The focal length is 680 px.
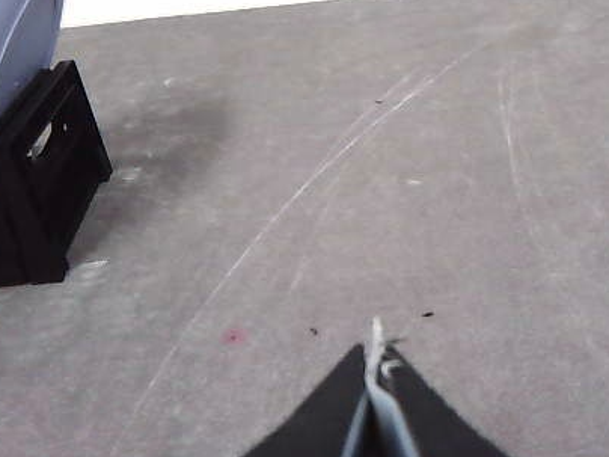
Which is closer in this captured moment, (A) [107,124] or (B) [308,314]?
(B) [308,314]

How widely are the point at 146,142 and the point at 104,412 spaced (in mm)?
252

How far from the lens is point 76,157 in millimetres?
425

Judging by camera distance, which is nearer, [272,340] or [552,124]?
[272,340]

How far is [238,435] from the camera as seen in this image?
0.268 m

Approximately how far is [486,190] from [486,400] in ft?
0.516

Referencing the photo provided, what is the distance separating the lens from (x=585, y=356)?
27.2 cm

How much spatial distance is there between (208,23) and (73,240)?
38.7cm

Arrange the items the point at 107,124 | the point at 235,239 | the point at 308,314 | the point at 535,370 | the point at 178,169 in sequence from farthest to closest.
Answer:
the point at 107,124
the point at 178,169
the point at 235,239
the point at 308,314
the point at 535,370

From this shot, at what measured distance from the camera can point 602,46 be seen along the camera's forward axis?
0.544 m

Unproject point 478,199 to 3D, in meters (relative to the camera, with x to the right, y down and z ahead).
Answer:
(0.099, -0.016, 0.380)

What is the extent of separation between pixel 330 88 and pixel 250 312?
10.42 inches

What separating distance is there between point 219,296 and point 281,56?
0.329m

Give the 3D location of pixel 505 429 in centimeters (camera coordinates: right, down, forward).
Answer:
(7.5, 7.5, 24.9)

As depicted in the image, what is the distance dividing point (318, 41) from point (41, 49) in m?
0.310

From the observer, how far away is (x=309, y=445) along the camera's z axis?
8.9 cm

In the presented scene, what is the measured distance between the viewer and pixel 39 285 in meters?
0.369

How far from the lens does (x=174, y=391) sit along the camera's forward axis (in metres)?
0.292

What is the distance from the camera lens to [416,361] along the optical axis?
0.285 metres

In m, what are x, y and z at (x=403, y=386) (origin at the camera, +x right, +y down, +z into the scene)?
(0.016, 0.025, 0.107)

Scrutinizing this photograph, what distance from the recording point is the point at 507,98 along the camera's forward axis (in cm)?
48.4

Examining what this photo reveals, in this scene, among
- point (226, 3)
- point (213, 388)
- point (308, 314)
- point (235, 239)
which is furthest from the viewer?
point (226, 3)

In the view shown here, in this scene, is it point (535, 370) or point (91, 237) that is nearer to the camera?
point (535, 370)
